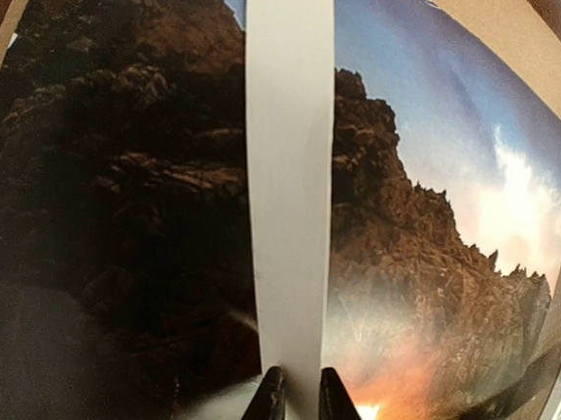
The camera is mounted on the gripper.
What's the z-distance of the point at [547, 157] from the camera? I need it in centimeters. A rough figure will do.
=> 14 cm
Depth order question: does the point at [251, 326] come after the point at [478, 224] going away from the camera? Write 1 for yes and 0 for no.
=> 0
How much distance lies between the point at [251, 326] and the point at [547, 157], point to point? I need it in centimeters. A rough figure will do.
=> 18 cm
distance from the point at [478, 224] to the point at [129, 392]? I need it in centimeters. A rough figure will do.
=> 15 cm
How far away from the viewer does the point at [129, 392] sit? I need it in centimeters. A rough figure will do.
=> 9 cm
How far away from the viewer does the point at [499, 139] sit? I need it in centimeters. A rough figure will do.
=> 13 cm
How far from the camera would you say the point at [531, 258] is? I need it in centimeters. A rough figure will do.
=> 15 cm
